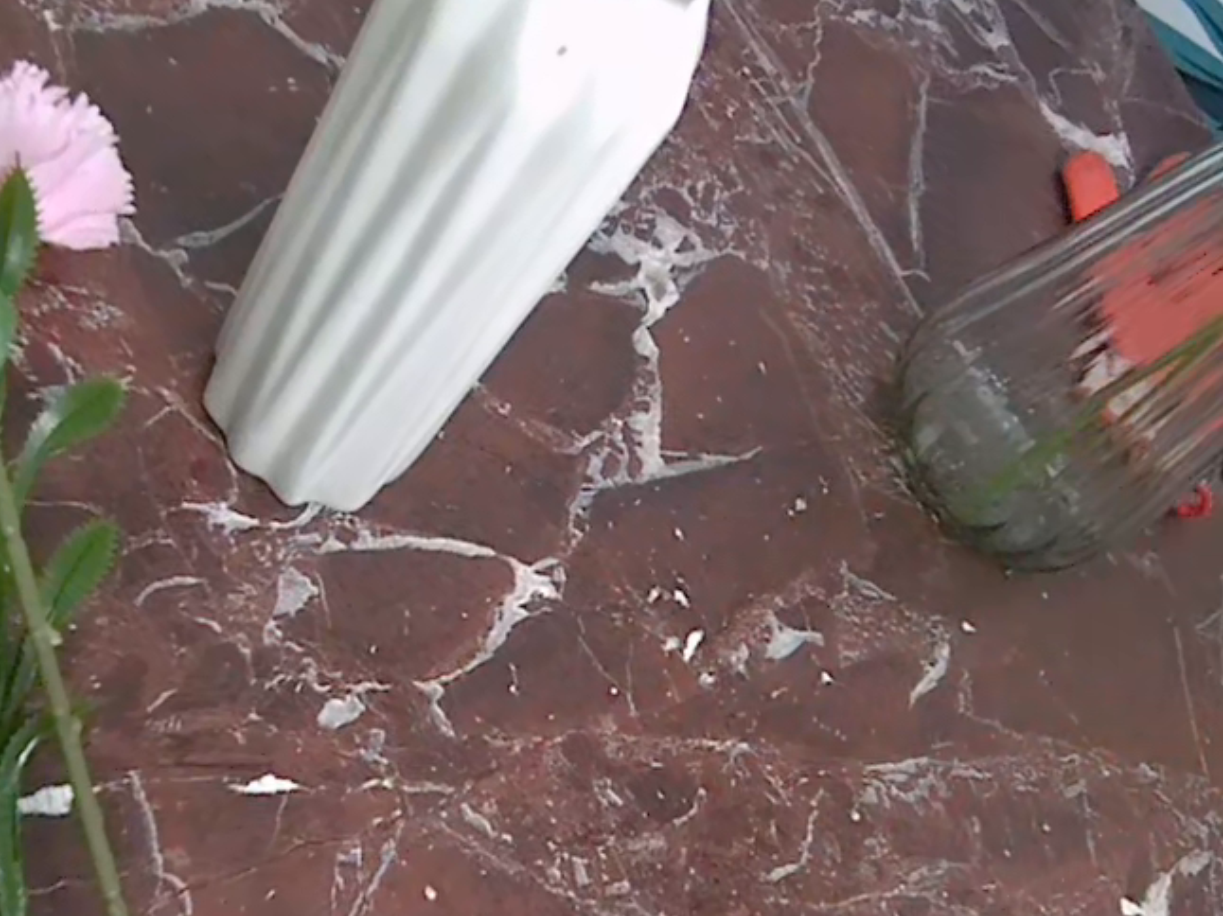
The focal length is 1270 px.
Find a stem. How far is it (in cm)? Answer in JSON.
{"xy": [35, 610], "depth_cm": 25.9}
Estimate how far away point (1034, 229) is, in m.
0.582
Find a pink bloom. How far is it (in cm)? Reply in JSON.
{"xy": [8, 120], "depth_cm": 27.8}
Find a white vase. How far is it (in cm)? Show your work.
Position in the image: (500, 112)
Edge pixels: (359, 39), (619, 197)
Span in the image = √((619 − 359)² + (197 − 39)²) = 304 px
Physical span ≈ 5.7 cm
Distance = focal length × physical span ÷ span in the image = 1270 × 5.7 ÷ 304 = 23.8 cm
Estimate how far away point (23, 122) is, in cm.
27.9
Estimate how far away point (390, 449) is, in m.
0.319
